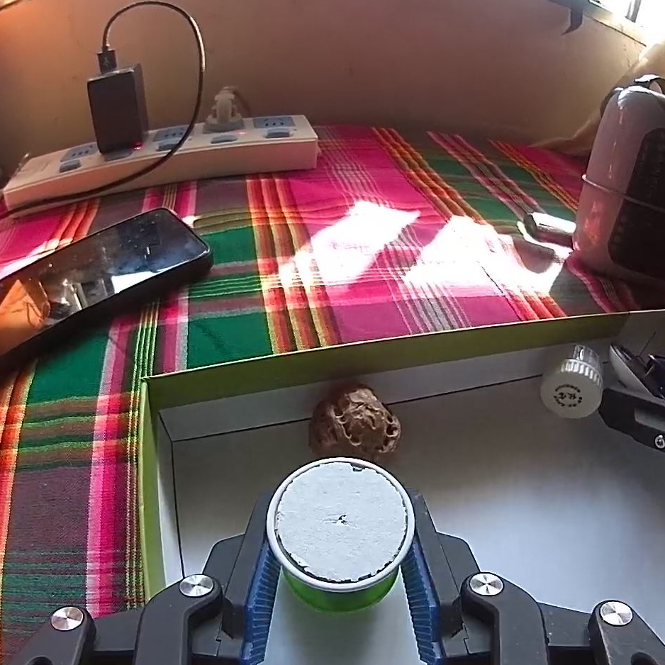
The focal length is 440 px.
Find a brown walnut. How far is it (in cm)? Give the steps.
Pixel: (356, 428)
Edge pixels: (311, 416), (400, 424)
Span in pixels = sqrt((400 - 311)**2 + (424 - 416)**2) = 89 px
Physical span ~ 2.8 cm
Distance from the camera = focal length * physical span / span in pixels = 440 * 2.8 / 89 = 13.8 cm
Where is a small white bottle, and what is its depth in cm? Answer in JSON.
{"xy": [573, 384], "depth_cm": 15.4}
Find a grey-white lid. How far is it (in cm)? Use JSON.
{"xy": [339, 533], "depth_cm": 9.4}
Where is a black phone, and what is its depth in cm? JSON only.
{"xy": [69, 292], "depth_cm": 18.2}
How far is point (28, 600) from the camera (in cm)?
10.6
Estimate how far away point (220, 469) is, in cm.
14.3
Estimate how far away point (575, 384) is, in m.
0.153
